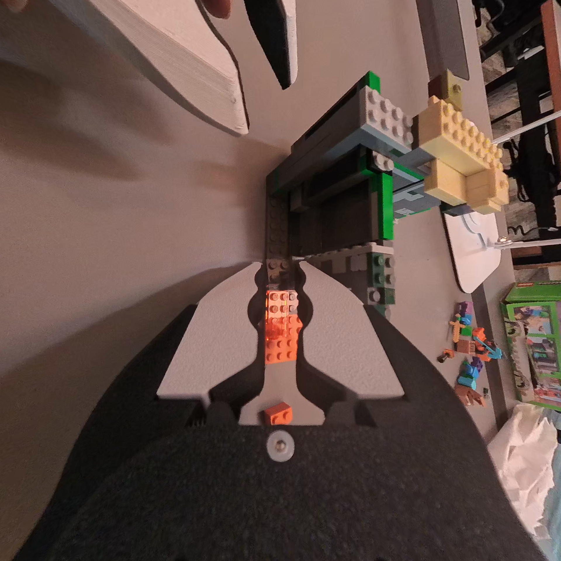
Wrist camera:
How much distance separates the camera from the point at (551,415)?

Measured from the camera, the point at (551,415) is 269.5cm away.

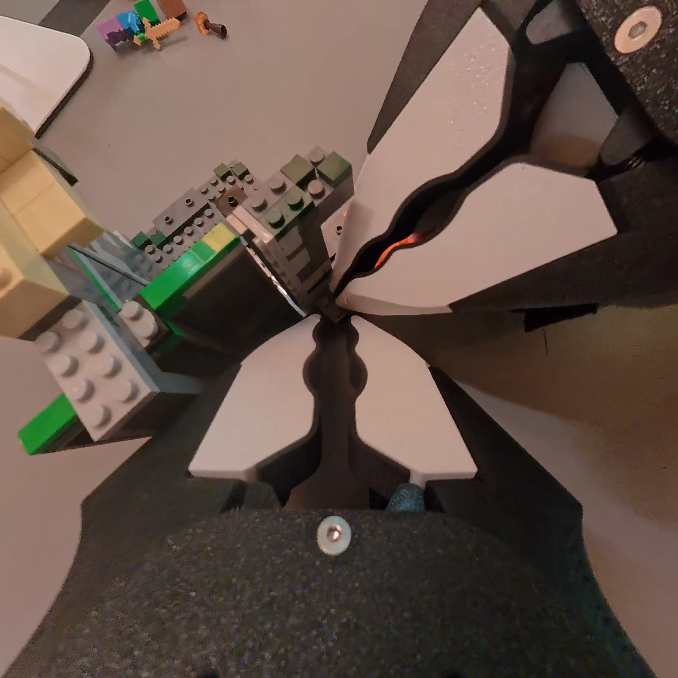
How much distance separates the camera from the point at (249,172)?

Measured from the camera, the point at (249,172) is 17.8cm away.

